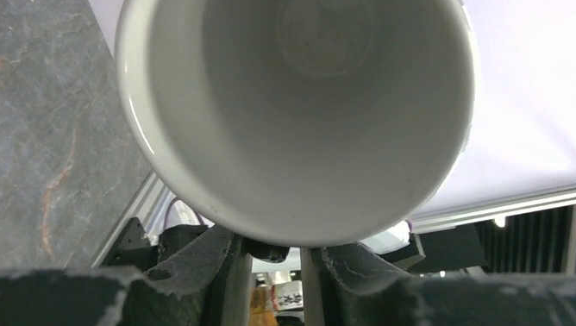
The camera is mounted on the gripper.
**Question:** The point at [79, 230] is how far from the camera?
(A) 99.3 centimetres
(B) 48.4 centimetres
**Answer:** (B)

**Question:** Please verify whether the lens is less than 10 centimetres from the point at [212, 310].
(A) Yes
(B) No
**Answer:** (A)

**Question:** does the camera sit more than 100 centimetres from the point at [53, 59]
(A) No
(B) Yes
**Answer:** (A)

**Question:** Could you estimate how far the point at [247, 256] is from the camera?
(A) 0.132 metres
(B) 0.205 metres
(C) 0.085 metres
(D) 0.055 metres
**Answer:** (C)

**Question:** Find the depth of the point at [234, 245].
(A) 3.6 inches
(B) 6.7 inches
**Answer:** (A)

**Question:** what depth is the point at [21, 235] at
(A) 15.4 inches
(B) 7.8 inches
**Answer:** (A)

